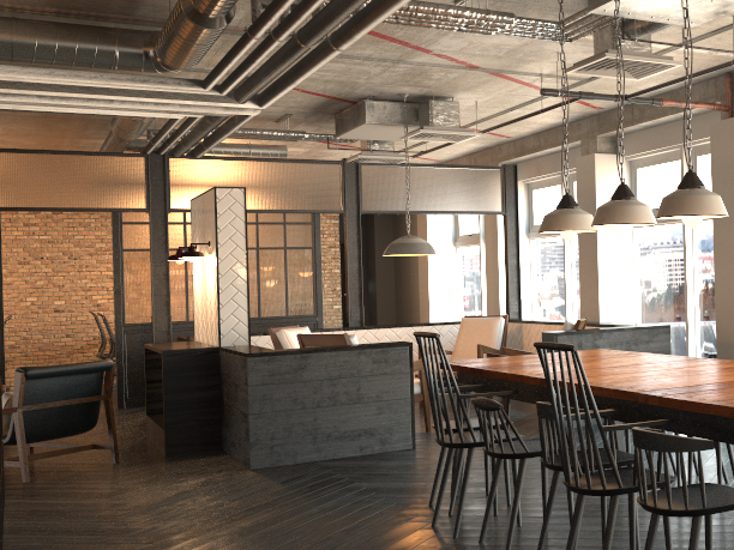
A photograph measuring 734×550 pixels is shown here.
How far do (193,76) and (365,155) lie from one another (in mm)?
2835

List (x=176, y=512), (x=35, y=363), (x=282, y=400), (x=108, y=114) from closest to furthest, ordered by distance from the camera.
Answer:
(x=176, y=512), (x=282, y=400), (x=108, y=114), (x=35, y=363)

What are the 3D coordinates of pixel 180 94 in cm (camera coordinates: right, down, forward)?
(-128, -133, 826)

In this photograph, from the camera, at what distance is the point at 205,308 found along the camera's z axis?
9504 mm

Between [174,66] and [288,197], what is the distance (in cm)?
483

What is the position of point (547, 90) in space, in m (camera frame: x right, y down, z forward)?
(1.37, -1.47, 7.93)

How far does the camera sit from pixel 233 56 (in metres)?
6.84

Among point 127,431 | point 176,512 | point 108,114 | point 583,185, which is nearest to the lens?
point 176,512

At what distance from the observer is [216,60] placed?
8776mm

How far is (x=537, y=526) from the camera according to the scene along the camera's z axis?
518 cm

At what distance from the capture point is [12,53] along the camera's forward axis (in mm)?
7276

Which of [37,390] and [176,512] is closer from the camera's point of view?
[176,512]

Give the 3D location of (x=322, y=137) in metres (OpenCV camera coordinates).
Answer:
(-0.43, -1.48, 11.53)

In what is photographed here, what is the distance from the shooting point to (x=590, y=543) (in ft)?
15.5

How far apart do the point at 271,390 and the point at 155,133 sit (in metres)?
4.49

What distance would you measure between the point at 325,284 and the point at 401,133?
6.47m

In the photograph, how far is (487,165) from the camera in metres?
12.7

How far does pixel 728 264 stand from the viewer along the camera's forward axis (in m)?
8.48

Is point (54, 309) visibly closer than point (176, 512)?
No

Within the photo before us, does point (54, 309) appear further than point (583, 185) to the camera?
Yes

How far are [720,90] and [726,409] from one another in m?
5.99

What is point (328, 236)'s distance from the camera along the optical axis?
1717cm

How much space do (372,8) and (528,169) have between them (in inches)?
319
